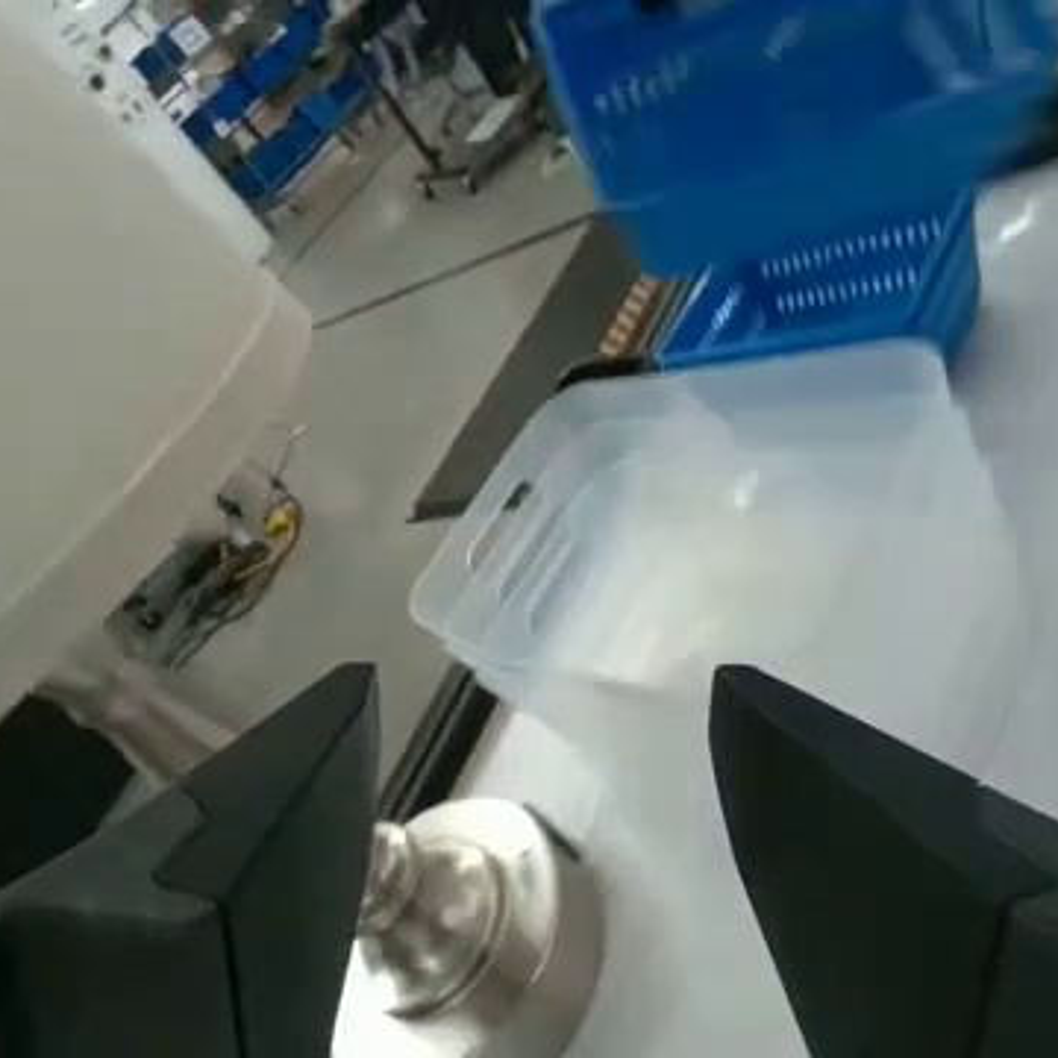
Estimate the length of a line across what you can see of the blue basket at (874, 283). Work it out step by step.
Actual size: about 16.2 cm
Edges: (695, 286), (980, 276)
Size in pixels = sqrt((980 - 695)^2 + (286 - 276)^2) = 285 px
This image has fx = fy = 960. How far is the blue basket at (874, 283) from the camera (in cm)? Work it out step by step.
Distance from the camera = focal length * actual size / size in pixels = 960 * 16.2 / 285 = 54.6 cm
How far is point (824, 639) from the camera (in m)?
0.42
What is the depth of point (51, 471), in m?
0.19
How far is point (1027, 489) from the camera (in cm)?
41.2
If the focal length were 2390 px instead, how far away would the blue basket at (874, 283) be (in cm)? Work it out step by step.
Distance from the camera = focal length * actual size / size in pixels = 2390 * 16.2 / 285 = 135.9 cm
